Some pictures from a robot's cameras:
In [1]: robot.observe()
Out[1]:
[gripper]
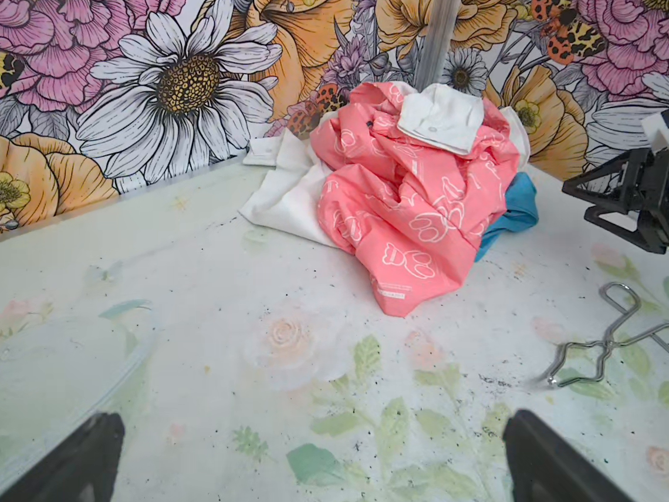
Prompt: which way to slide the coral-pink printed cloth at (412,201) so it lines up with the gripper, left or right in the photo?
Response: left

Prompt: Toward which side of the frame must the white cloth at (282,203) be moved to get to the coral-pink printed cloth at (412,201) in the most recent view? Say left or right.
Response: right

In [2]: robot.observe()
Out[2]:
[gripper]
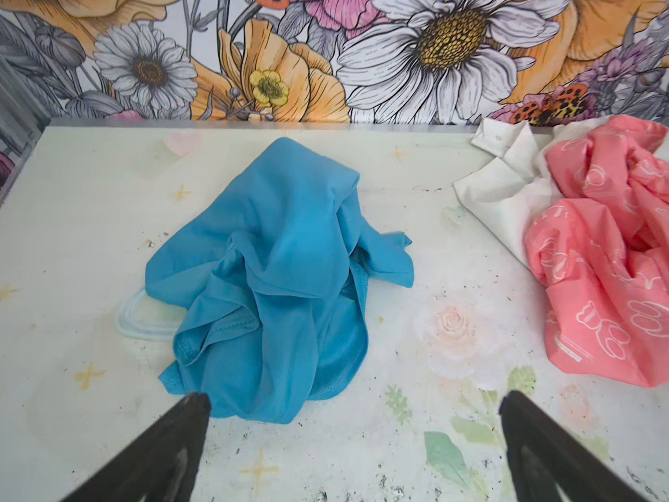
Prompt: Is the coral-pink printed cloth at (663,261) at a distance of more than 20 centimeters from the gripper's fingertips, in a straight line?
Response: yes

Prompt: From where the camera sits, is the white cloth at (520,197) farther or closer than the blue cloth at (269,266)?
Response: farther

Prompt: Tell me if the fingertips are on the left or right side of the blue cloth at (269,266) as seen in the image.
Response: right

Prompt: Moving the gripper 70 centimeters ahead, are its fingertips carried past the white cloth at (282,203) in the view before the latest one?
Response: yes

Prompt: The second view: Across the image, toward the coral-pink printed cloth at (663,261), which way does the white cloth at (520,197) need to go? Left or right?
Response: right

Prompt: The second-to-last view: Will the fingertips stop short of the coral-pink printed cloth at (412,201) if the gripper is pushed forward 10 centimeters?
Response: yes

